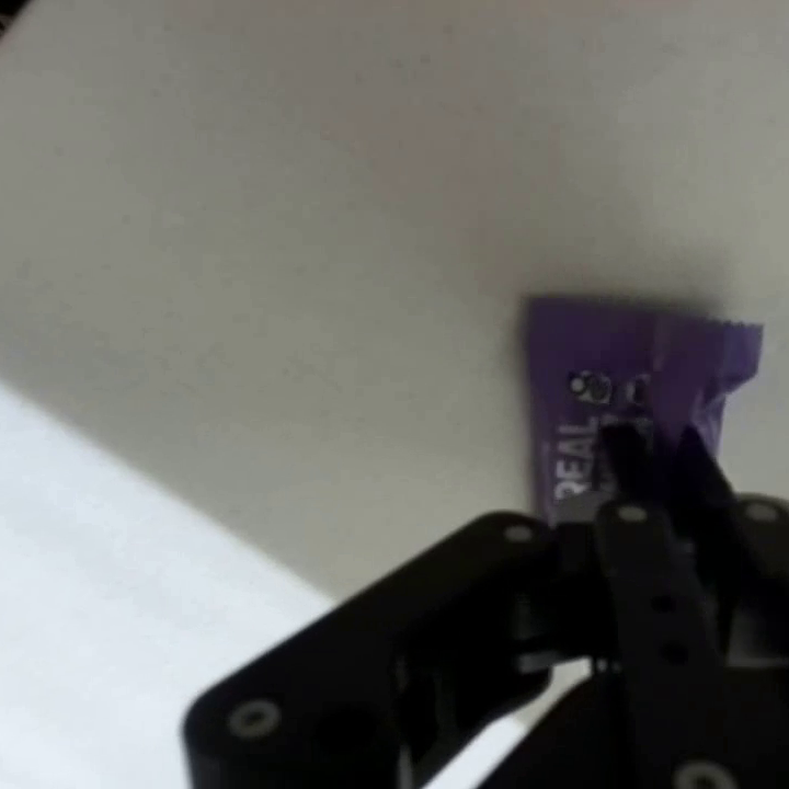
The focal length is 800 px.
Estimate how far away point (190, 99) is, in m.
0.149
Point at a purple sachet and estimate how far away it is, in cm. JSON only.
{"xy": [599, 339], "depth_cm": 16.7}
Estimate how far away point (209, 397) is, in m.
0.174
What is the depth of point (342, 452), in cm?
18.1
